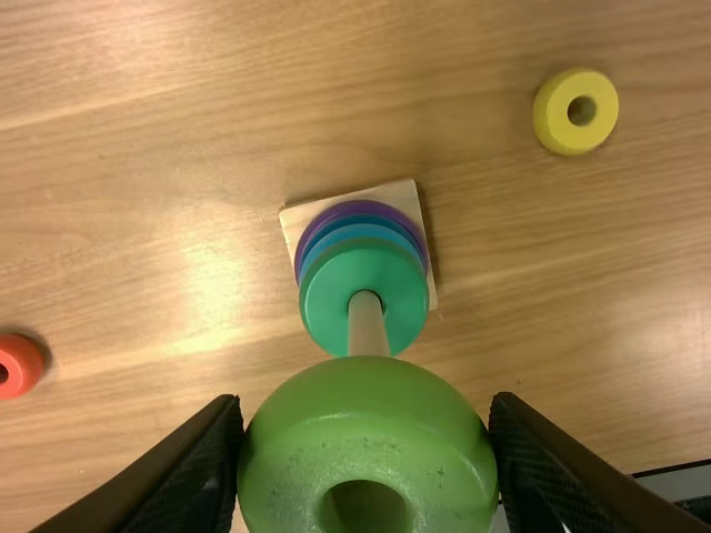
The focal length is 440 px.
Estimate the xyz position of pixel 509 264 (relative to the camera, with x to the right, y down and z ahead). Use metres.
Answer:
(0.102, 0.000, 0.294)

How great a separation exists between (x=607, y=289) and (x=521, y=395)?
0.10 meters

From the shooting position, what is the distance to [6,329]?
29.2cm

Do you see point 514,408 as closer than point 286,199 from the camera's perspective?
Yes

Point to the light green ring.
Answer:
(367, 405)

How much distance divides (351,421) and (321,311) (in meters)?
0.11

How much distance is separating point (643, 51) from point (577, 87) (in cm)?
5.9

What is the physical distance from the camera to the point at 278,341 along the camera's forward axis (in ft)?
0.99

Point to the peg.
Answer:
[367, 324]

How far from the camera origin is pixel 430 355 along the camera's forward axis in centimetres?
31.0

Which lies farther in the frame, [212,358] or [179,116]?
[212,358]

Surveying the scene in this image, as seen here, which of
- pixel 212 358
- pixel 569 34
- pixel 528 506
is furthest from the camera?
pixel 212 358

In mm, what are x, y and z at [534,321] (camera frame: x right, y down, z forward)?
(124, 40, 306)

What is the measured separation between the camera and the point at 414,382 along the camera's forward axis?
0.09m

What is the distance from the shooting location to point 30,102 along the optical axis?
255mm

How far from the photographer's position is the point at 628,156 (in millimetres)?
278

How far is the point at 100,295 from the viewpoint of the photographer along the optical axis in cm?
28.8

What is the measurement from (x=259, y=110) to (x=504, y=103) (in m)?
0.15

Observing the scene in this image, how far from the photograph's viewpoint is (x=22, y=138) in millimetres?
260
